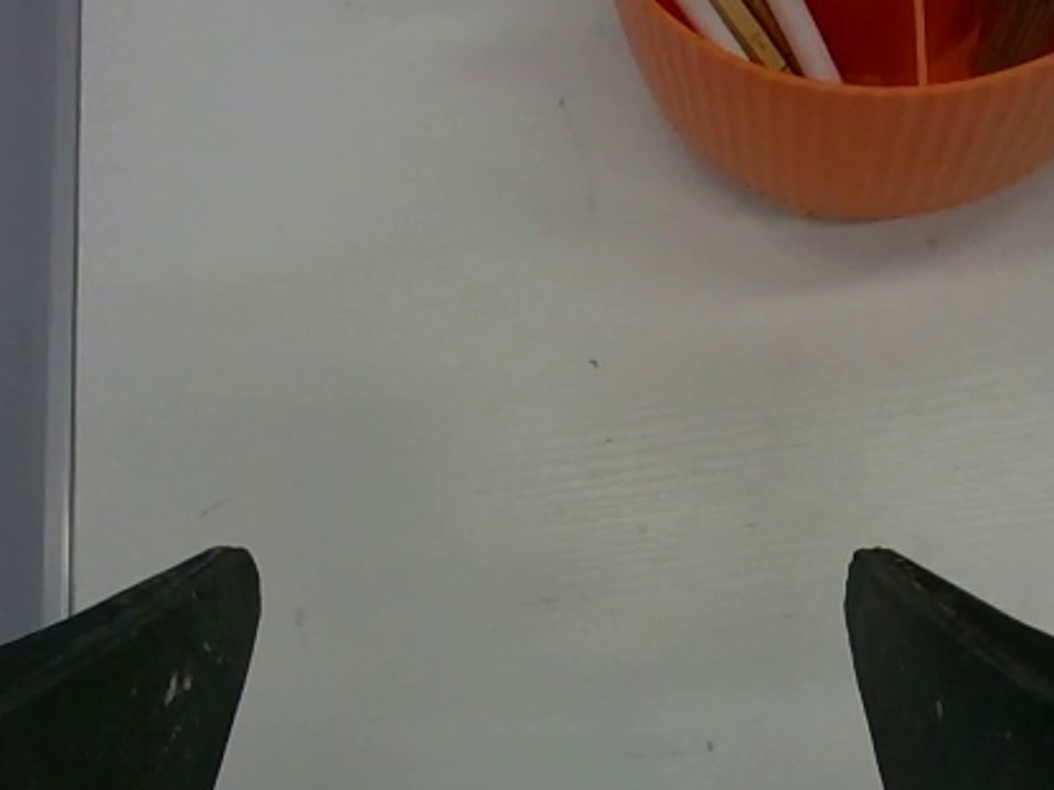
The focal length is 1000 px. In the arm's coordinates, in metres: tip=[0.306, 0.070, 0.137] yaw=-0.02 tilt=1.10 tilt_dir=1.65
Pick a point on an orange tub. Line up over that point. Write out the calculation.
Orange tub: at (913, 143)
Going straight down, the gripper lands at: (665, 617)
Gap right in the picture ≈ 0.067 m
Gap up in the picture ≈ 0.100 m
Picture right, in the arm's axes = (cos(yaw), sin(yaw)) = (cos(-0.02), sin(-0.02)) = (1.000, -0.020)
Picture up, in the arm's axes = (-sin(yaw), cos(yaw)) = (0.020, 1.000)
Move = gap right × picture right + gap up × picture up = 0.067 × (1.000, -0.020) + 0.100 × (0.020, 1.000) = (0.069, 0.099) m
New position = tip + move = (0.306, 0.070) + (0.069, 0.099) = (0.375, 0.169) m
Distance to move = √(0.069² + 0.099²) = 0.121 m
Lined up to begin with (within 0.02 m)? 0.121 ≥ 0.02, so no
